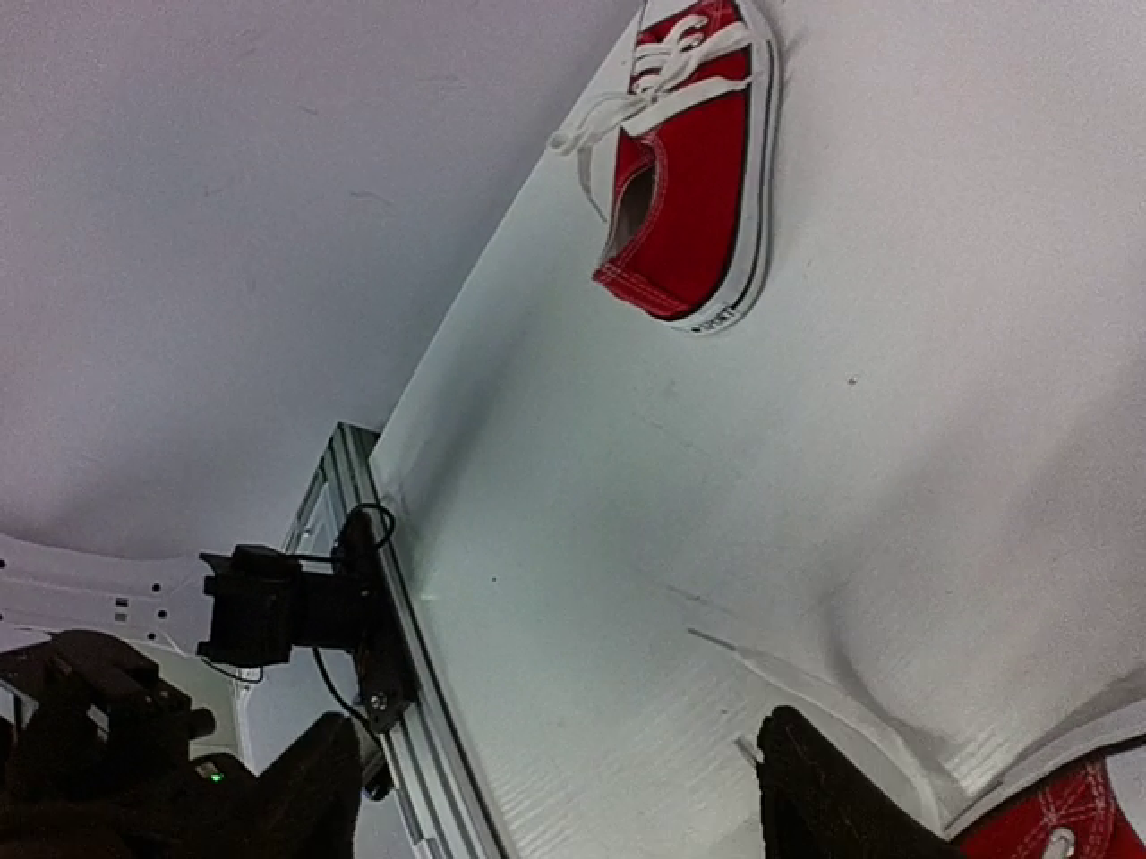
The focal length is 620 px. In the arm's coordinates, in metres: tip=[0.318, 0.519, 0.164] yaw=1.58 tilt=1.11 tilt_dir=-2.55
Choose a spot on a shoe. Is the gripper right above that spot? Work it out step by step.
Shoe: pixel (686, 251)
Going straight down, the gripper lands at: (890, 678)
Error right in the image: about -0.042 m
Error up in the image: about 0.184 m
Image right, in the arm's axes = (cos(yaw), sin(yaw)) = (cos(1.58), sin(1.58)) = (-0.009, 1.000)
Image up, in the arm's axes = (-sin(yaw), cos(yaw)) = (-1.000, -0.009)
Move = error right * image right + error up * image up = -0.042 * (-0.009, 1.000) + 0.184 * (-1.000, -0.009) = (-0.184, -0.044) m
Target = tip + move = (0.318, 0.519) + (-0.184, -0.044) = (0.134, 0.475) m
Distance to move = sqrt((-0.184)^2 + (-0.044)^2) = 0.189 m
Lined up (within 0.02 m)? 0.189 >= 0.02, so no
